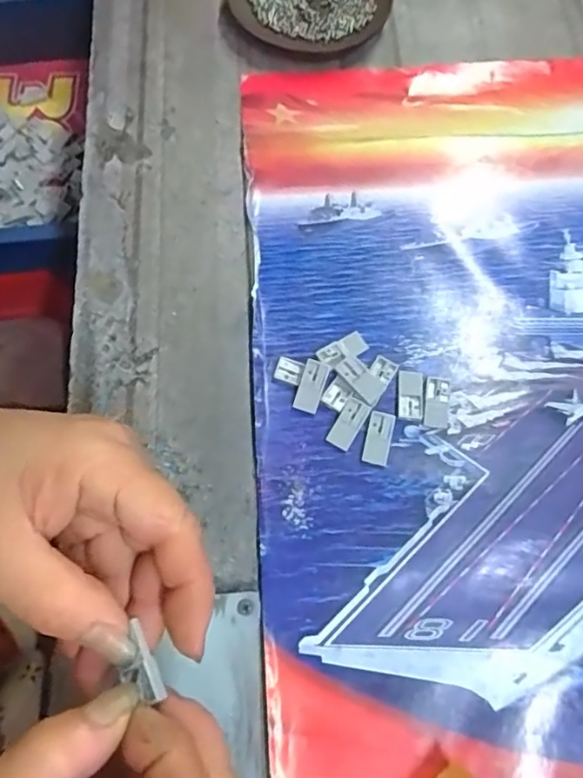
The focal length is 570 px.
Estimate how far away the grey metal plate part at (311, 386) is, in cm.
31.0
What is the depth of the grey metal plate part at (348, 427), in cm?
30.6
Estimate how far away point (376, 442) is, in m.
0.30
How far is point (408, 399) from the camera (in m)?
0.31
